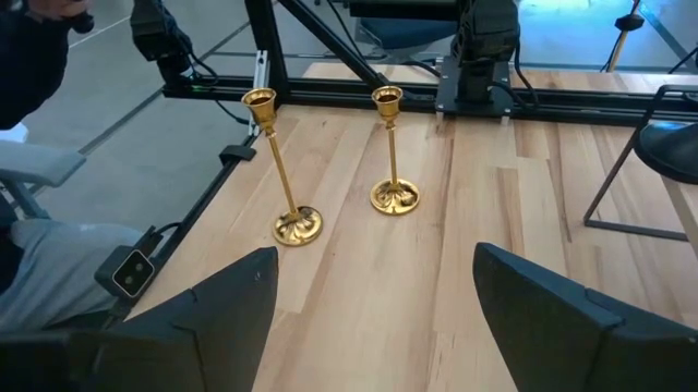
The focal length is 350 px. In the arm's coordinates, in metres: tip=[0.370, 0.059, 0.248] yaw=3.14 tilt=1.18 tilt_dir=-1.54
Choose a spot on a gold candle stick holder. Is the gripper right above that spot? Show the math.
Gold candle stick holder: pixel (299, 223)
Going straight down, the gripper lands: below the image
Error right in the image ≈ -0.093 m
Error up in the image ≈ 0.249 m
Image right, in the arm's axes = (cos(yaw), sin(yaw)) = (cos(3.14), sin(3.14)) = (-1.000, 0.002)
Image up, in the arm's axes = (-sin(yaw), cos(yaw)) = (-0.002, -1.000)
Move = error right * image right + error up * image up = -0.093 * (-1.000, 0.002) + 0.249 * (-0.002, -1.000) = (0.093, -0.249) m
Goal = tip + move = (0.370, 0.059) + (0.093, -0.249) = (0.463, -0.190) m
Distance to move = sqrt(0.093^2 + (-0.249)^2) = 0.266 m
Lined up (within 0.02 m)? 0.266 >= 0.02, so no
